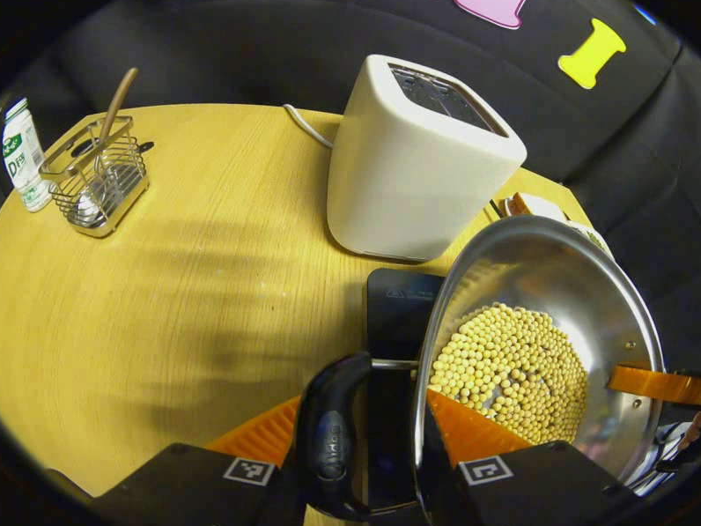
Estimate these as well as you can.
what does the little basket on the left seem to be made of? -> metal wire
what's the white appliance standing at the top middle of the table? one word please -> toaster
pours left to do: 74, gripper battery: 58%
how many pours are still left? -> there are 74 pours left to do.
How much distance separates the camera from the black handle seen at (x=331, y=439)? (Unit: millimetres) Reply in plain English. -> The black handle seen at (x=331, y=439) sits 87 mm from the camera.
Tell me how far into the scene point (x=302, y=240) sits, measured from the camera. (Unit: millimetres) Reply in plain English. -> The estimated depth of point (x=302, y=240) from the camera is 265 mm.
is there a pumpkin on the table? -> no, there's no pumpkin in view.
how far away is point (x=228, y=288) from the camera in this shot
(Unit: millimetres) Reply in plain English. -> The camera sees point (x=228, y=288) at a depth of 221 mm.
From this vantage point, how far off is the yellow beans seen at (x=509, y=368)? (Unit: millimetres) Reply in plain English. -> The yellow beans seen at (x=509, y=368) is at a depth of 193 mm.
